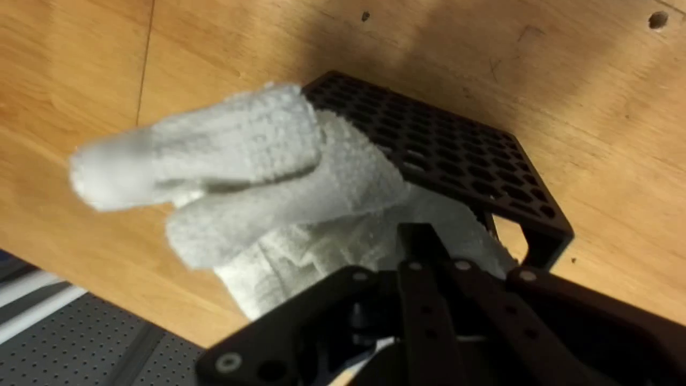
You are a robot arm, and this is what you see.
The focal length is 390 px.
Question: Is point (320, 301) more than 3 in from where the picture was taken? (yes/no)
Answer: Yes.

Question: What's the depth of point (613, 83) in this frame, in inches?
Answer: 9.6 in.

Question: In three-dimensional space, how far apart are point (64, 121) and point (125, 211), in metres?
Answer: 0.092 m.

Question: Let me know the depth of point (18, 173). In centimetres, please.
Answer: 38.0 cm.

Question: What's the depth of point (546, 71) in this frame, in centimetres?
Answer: 24.9 cm.

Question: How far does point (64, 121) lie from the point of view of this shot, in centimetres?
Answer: 34.1 cm.

